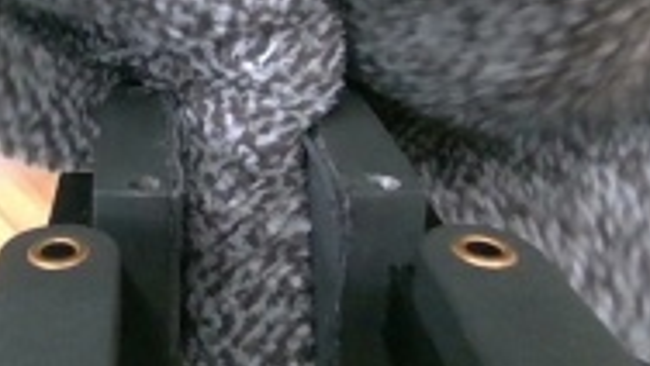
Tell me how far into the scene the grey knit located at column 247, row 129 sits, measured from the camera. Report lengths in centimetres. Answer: 8.6 centimetres
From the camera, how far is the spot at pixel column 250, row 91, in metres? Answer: 0.086 metres
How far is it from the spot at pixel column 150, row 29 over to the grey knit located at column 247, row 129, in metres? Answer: 0.016 metres
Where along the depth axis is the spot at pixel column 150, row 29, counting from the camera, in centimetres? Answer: 8.4 centimetres
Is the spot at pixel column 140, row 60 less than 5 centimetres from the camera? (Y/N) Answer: N
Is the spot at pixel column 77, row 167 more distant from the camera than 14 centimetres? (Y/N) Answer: N
